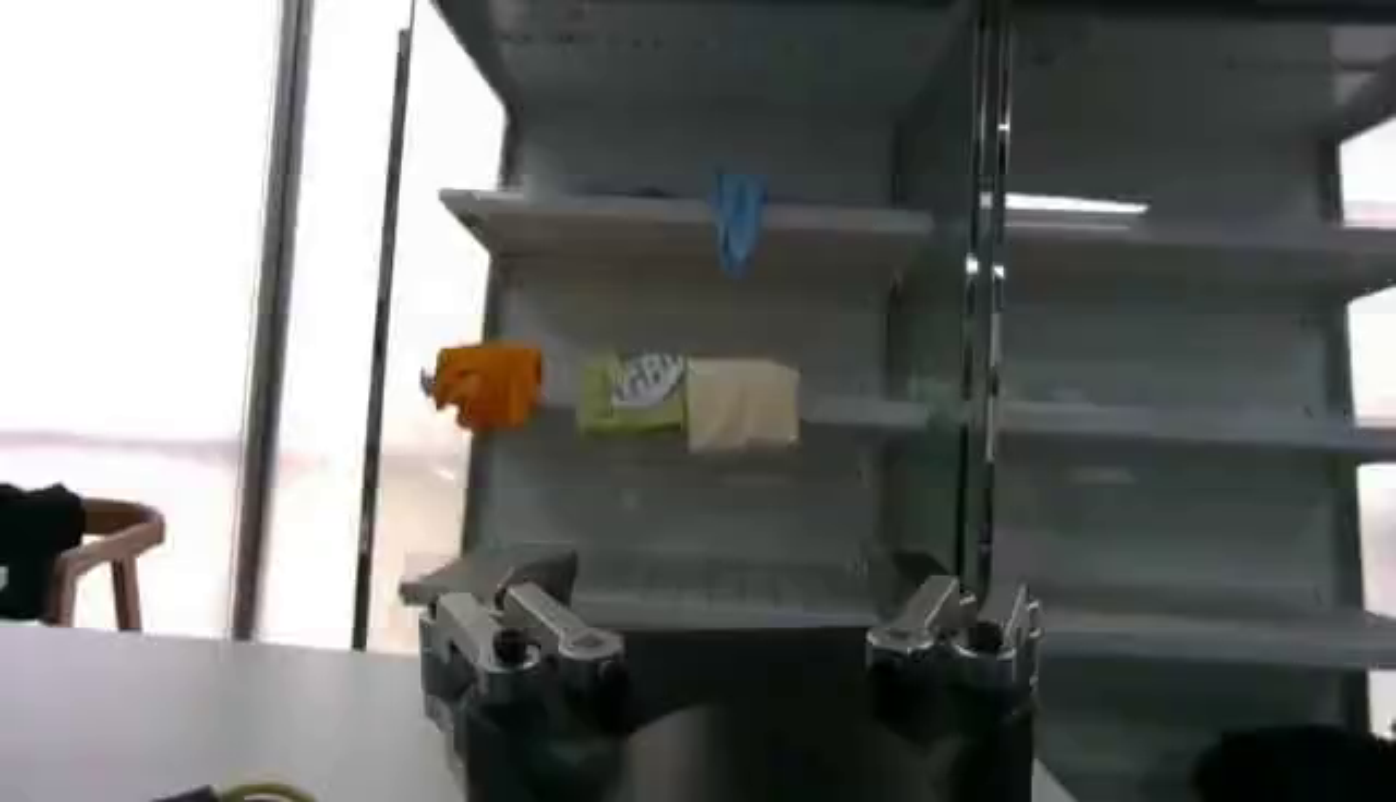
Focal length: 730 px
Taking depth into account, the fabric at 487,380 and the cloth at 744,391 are 0.44 metres apart.
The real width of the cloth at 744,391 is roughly 0.18 metres.
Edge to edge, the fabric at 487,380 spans 0.19 metres.
